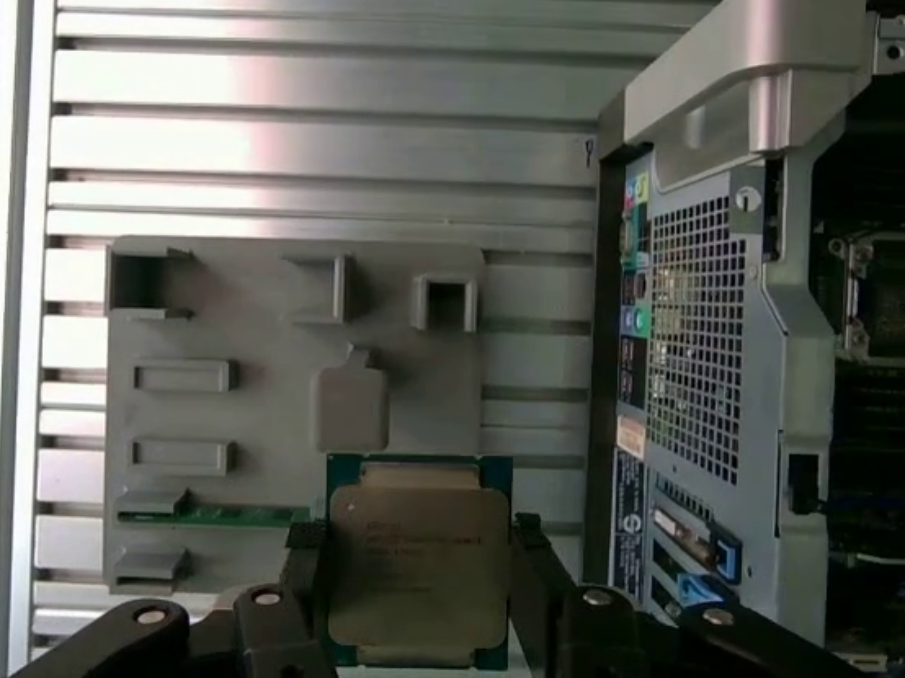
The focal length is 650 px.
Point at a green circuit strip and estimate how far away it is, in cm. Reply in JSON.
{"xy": [195, 515], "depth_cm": 36.0}
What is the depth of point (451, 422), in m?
0.377
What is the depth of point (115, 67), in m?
0.387
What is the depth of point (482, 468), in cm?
16.5
